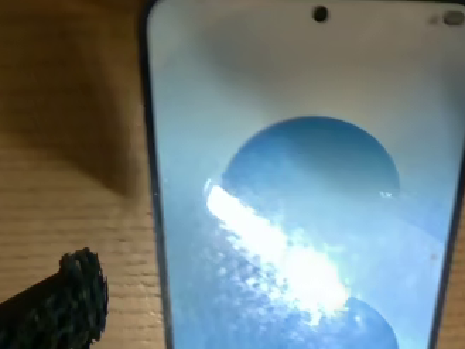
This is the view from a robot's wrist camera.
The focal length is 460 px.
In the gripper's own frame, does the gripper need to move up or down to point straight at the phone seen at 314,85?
Go up.
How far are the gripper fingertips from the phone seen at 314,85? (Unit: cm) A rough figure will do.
My estimate: 5 centimetres.
